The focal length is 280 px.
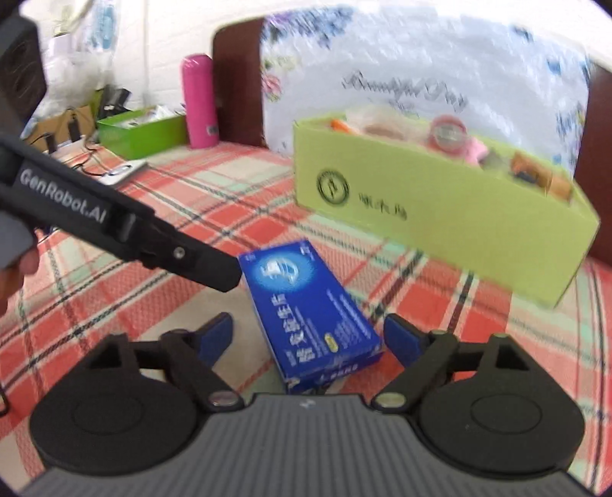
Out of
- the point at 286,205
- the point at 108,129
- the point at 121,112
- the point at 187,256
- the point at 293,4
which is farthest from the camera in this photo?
the point at 121,112

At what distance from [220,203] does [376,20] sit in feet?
1.032

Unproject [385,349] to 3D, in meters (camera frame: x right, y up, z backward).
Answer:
(0.046, -0.059, -0.155)

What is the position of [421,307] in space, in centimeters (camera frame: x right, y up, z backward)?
(8.0, -4.1, -18.4)

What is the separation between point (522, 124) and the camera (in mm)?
238

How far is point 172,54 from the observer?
56.5cm

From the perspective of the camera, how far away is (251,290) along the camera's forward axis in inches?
6.92

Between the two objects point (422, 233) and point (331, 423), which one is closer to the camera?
point (331, 423)

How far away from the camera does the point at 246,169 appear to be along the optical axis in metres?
0.385

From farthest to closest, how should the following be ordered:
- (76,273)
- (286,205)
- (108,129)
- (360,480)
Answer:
(108,129) → (286,205) → (76,273) → (360,480)

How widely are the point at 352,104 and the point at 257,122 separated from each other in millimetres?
197

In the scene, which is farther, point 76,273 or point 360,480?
point 76,273

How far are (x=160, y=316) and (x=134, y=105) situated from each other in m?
0.977

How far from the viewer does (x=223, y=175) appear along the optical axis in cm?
37.2

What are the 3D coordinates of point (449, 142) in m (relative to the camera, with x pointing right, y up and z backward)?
(0.162, 0.121, -0.279)

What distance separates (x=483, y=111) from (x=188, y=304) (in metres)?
0.365

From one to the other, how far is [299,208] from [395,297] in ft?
0.479

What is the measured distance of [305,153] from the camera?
10.28 inches

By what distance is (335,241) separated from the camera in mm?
247

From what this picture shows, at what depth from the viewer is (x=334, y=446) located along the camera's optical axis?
43 mm

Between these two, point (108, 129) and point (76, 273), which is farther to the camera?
point (108, 129)

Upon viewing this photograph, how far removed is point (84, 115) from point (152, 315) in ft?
3.348

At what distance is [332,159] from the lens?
0.246 meters
